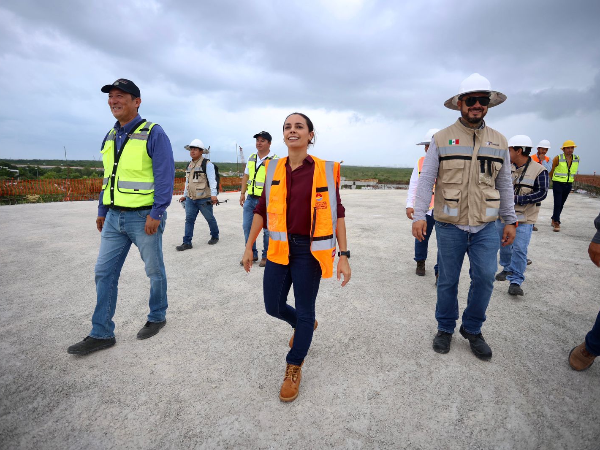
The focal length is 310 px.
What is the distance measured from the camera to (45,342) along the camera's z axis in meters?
2.92

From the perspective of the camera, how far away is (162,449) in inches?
72.0

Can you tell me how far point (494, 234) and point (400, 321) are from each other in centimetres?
131

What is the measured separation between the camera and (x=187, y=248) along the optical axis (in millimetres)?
6296

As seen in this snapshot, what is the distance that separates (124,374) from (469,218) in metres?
3.10

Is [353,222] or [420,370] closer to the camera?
[420,370]

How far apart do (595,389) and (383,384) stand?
1.54m

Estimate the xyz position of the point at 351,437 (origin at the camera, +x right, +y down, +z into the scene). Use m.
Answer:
(0.32, 1.30, 1.88)

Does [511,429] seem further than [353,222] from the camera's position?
No

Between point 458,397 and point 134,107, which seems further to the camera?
point 134,107

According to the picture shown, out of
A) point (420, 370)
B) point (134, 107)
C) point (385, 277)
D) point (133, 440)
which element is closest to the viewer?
point (133, 440)

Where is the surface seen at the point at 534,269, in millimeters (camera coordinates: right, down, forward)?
(3827, 719, 4964)

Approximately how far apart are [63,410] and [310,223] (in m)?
2.11

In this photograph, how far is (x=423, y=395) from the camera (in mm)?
2207

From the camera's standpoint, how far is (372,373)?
2461 mm

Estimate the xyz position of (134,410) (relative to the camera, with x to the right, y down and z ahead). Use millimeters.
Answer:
(-1119, 1259, 2114)

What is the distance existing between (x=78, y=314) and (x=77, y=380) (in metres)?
1.36

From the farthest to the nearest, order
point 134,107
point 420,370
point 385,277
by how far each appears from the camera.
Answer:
1. point 385,277
2. point 134,107
3. point 420,370

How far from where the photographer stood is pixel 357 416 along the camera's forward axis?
2035 mm

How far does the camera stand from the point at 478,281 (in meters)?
2.67

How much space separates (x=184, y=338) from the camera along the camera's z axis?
9.90 feet

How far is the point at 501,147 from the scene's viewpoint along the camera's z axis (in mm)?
2627

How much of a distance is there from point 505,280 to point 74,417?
522 centimetres
